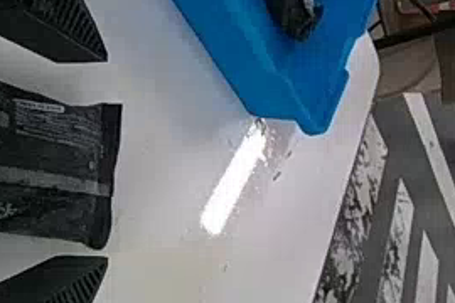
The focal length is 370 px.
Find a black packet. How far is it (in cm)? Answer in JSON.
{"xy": [27, 147], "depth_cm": 19.0}
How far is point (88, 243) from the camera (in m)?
0.220
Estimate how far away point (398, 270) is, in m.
2.785
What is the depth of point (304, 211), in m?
0.437
